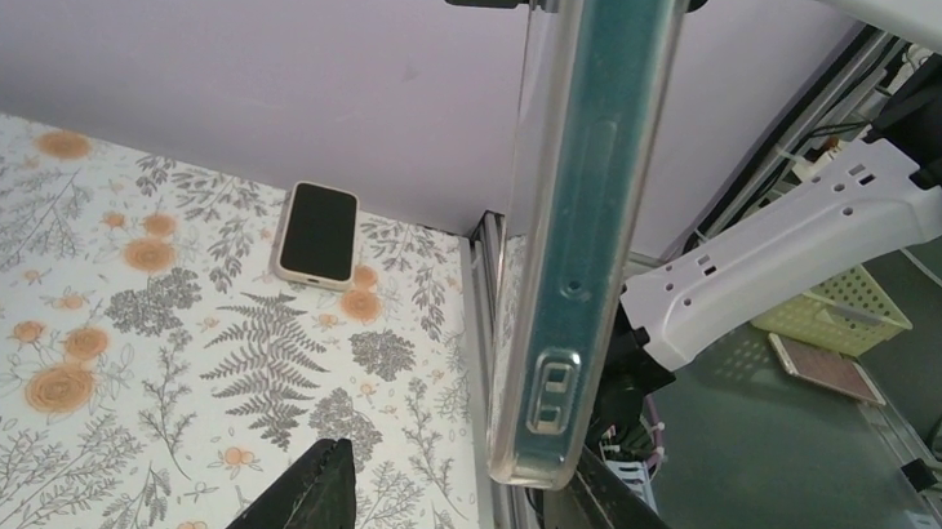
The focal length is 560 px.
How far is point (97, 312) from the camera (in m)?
0.44
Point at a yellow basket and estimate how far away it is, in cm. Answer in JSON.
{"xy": [839, 315], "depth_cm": 73.3}
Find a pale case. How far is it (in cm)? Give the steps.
Pixel: (318, 232)
Opposite edges: (279, 228), (355, 243)
Size in the image = sqrt((355 - 279)^2 + (243 - 228)^2) = 77 px
Real size: about 7.8 cm
Distance = focal length * real size / size in the image = 560 * 7.8 / 77 = 56.7 cm
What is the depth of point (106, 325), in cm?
43.7
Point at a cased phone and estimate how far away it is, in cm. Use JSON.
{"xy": [581, 218], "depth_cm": 6.0}
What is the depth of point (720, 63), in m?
0.62
